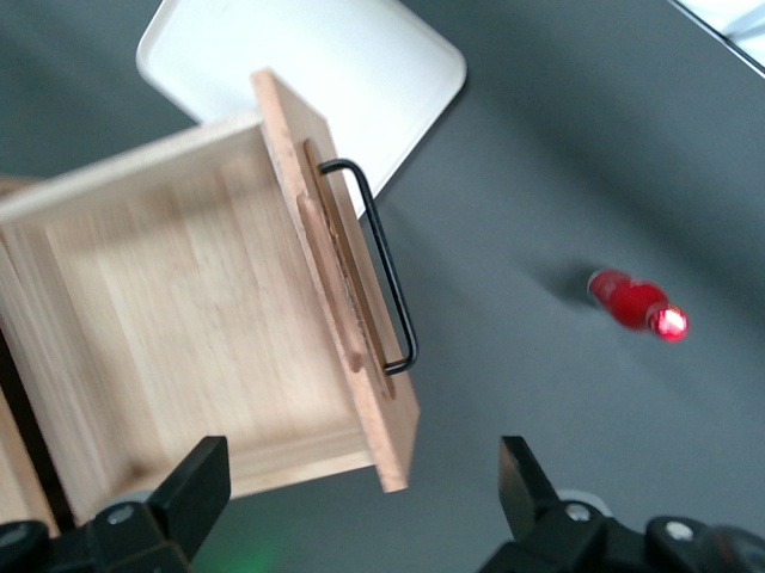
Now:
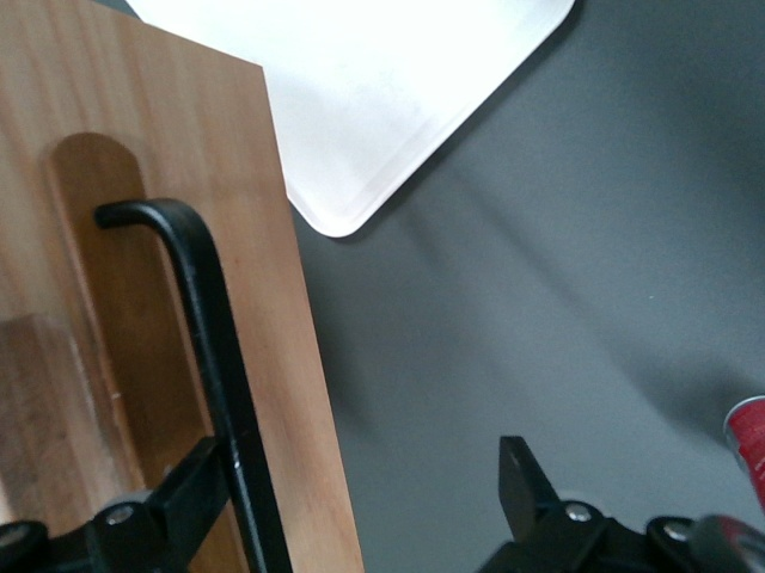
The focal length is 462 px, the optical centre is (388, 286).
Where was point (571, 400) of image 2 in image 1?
[506, 301]
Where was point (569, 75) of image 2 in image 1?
[466, 117]
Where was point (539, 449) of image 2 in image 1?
[494, 339]
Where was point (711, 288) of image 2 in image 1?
[562, 216]
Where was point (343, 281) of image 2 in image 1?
hidden
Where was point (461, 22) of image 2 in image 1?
[403, 95]
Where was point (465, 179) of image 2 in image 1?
[419, 181]
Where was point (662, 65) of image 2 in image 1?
[511, 107]
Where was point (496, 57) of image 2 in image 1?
[425, 112]
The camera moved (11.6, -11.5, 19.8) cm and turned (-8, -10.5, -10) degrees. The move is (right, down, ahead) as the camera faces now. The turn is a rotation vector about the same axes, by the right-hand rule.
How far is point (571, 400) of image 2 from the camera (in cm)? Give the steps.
Match in image 1: (506, 301)
Lens distortion: small
Corrected for the turn = (506, 301) rotated by (8, 10.5, 10) degrees = (603, 265)
Shift in y = 265 - 400 = -135 px
Pixels from centre = 265 - 286 = -21 px
Depth = (focal length · move down - pixels from centre · move ahead) / shift = (462 · (-11.5) - (-21) · 19.8) / (-135) = (-5313 - (-415.8)) / (-135) = -4897.2 / (-135) = 36.3 cm
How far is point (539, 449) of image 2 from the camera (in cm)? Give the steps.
Match in image 1: (494, 339)
Lens distortion: small
Corrected for the turn = (494, 339) rotated by (8, 10.5, 10) degrees = (580, 302)
Shift in y = 302 - 449 = -147 px
Pixels from centre = 302 - 286 = 16 px
Depth = (focal length · move down - pixels from centre · move ahead) / shift = (462 · (-11.5) - 16 · 19.8) / (-147) = (-5313 - 316.8) / (-147) = -5629.8 / (-147) = 38.3 cm
